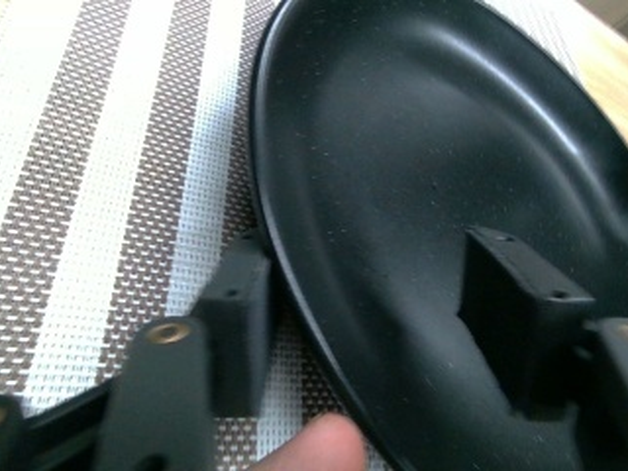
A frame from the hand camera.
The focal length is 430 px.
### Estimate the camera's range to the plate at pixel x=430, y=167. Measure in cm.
Approx. 15.3 centimetres

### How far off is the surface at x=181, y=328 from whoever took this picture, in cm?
Approx. 6.4 centimetres

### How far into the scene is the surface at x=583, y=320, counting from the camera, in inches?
Approx. 2.7 inches

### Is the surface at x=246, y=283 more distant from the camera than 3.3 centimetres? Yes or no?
Yes

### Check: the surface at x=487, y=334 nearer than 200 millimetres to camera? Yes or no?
Yes

